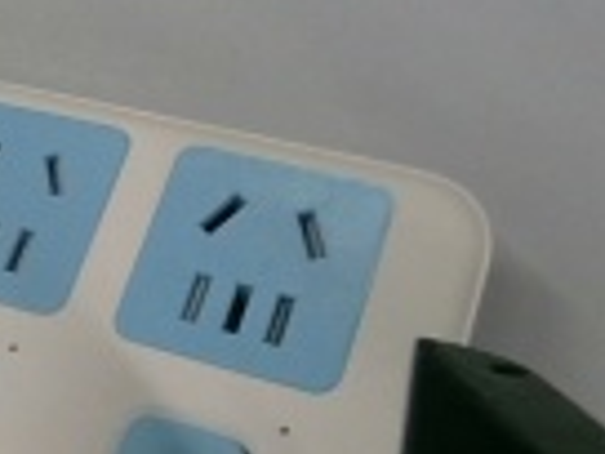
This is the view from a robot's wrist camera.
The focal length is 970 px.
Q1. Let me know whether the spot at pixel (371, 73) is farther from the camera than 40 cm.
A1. nope

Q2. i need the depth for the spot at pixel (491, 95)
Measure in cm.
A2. about 19.4 cm

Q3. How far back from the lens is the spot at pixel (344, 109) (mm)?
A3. about 193 mm

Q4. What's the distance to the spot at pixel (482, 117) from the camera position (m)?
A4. about 0.191 m

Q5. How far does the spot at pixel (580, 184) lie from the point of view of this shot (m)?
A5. about 0.185 m

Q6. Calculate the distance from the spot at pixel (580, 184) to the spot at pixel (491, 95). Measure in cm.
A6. about 2.3 cm

